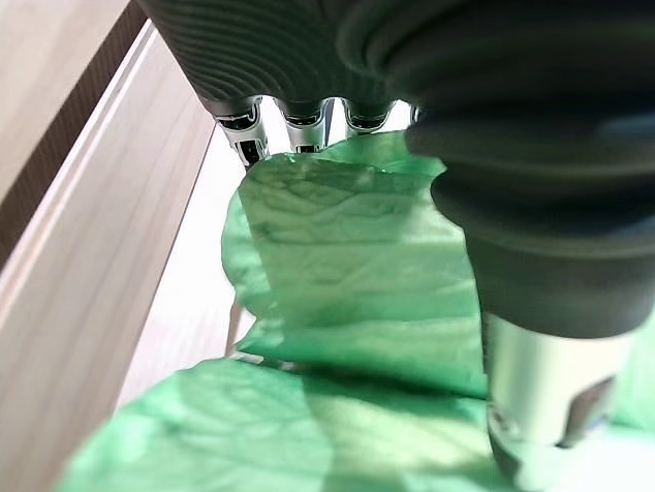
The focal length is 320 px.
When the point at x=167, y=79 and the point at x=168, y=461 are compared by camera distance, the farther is the point at x=167, y=79.
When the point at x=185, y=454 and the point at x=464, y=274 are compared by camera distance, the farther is the point at x=464, y=274.
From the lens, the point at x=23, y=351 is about 9.1 centimeters away.
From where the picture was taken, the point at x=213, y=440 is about 9.0 centimeters away.
